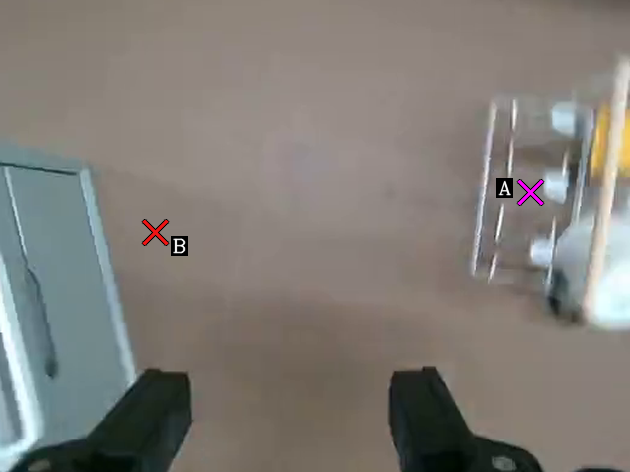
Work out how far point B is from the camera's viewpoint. about 61.2 centimetres
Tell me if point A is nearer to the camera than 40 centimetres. no
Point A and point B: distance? about 49.8 centimetres
